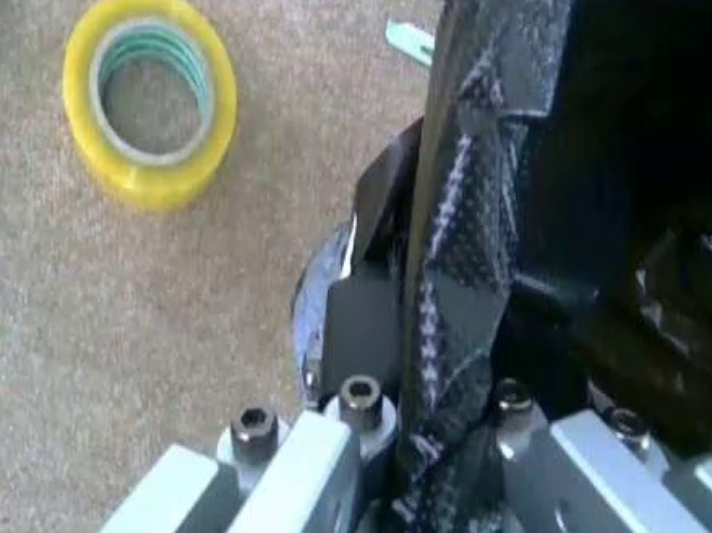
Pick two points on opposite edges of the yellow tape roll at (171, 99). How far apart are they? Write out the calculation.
Physical size ≈ 12.1 cm
Endpoints: (64, 99), (235, 99)
Size in pixels = 235 − 64 = 171 px
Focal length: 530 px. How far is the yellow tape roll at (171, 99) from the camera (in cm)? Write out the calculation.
Distance from the camera = focal length × physical size ÷ size in pixels = 530 × 12.1 ÷ 171 = 37.5 cm
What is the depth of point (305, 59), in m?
0.491
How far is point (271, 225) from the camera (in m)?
0.459
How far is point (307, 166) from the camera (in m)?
0.479
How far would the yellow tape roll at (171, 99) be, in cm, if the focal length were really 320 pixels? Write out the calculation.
Distance from the camera = focal length × physical size ÷ size in pixels = 320 × 12.1 ÷ 171 = 22.6 cm
